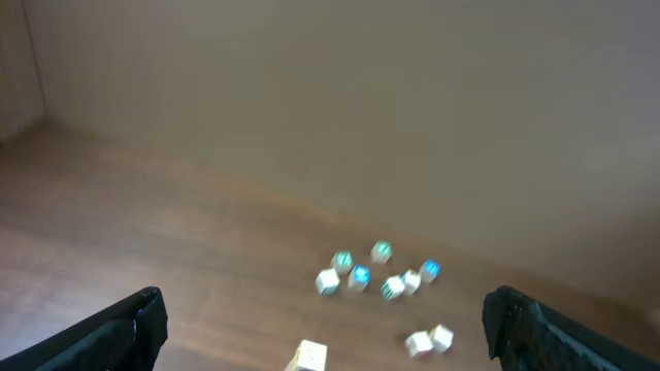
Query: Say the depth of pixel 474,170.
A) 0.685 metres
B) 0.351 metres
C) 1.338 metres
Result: A
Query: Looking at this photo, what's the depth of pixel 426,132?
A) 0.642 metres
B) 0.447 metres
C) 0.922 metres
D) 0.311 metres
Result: A
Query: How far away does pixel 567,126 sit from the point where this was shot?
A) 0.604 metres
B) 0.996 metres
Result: A
